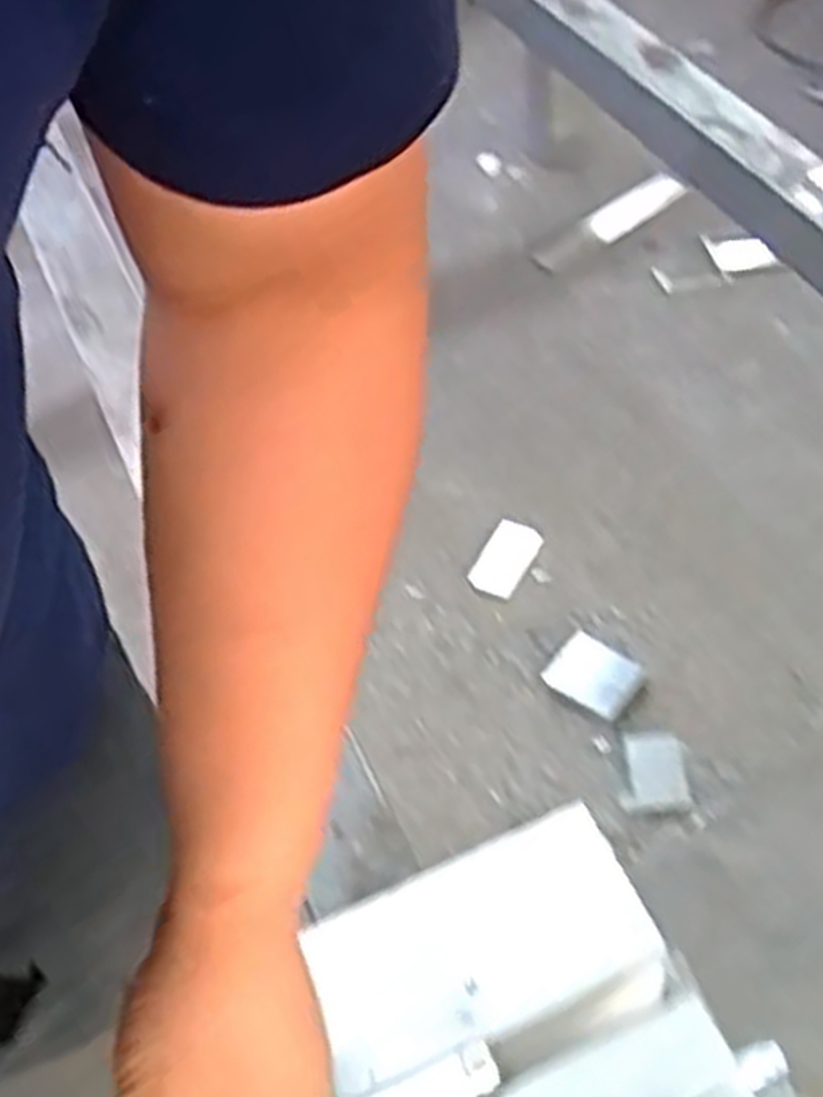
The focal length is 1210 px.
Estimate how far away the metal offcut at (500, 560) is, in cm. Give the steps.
Opposite edges: (528, 525), (483, 595)
Actual size ≈ 10.3 cm
Size in pixels = √((528 - 483)² + (595 - 525)²) = 83 px
Depth = focal length · actual size / size in pixels = 1210 · 10.3 / 83 = 150.2 cm
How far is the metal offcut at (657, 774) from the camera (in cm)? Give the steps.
Opposite edges: (657, 732), (657, 815)
Actual size ≈ 9.0 cm
Size in pixels = 815 - 732 = 83 px
Depth = focal length · actual size / size in pixels = 1210 · 9.0 / 83 = 131.2 cm
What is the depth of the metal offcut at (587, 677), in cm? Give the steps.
Opposite edges: (554, 654), (634, 702)
Actual size ≈ 10.7 cm
Size in pixels = √((634 - 554)² + (702 - 654)²) = 93 px
Depth = focal length · actual size / size in pixels = 1210 · 10.7 / 93 = 139.2 cm
